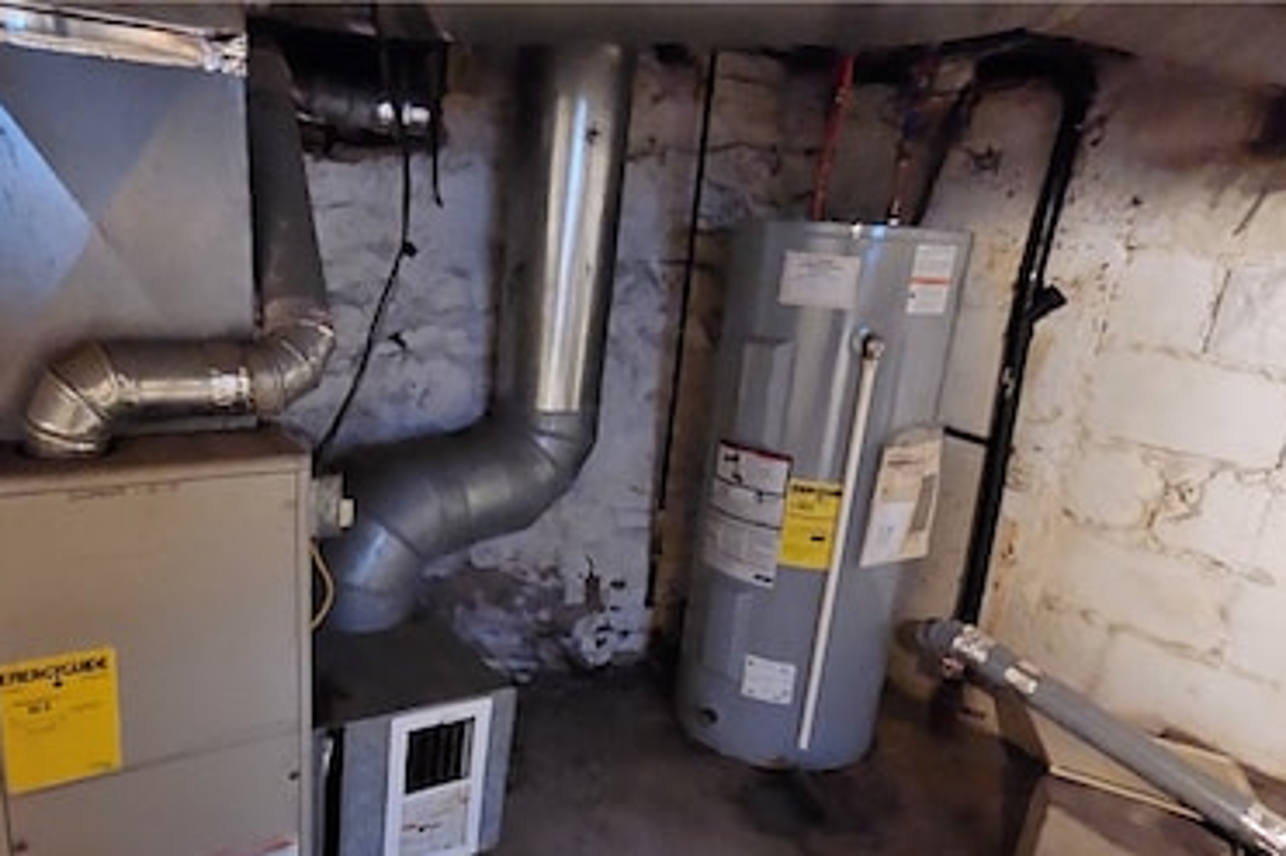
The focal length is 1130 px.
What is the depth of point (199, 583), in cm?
172.8
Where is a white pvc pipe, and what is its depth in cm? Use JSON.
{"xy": [840, 531], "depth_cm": 248.6}
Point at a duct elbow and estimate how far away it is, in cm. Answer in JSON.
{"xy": [445, 504], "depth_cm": 242.0}
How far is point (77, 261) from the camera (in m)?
1.780
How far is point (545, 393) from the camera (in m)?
2.526
